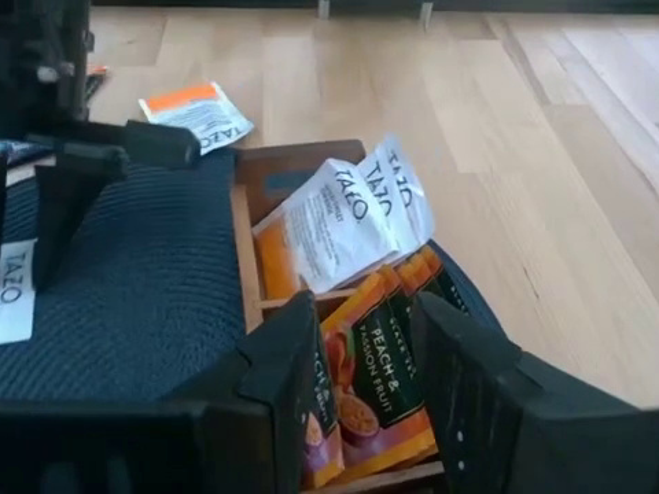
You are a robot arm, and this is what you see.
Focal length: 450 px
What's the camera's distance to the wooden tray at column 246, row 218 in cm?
23.1 centimeters
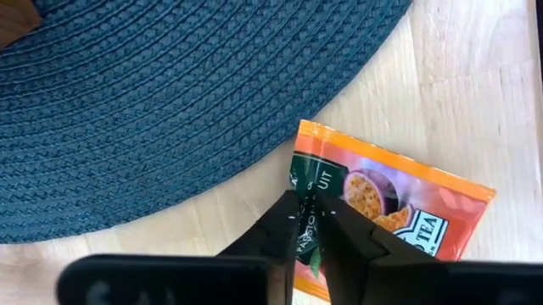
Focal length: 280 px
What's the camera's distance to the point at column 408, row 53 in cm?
9.6 centimeters
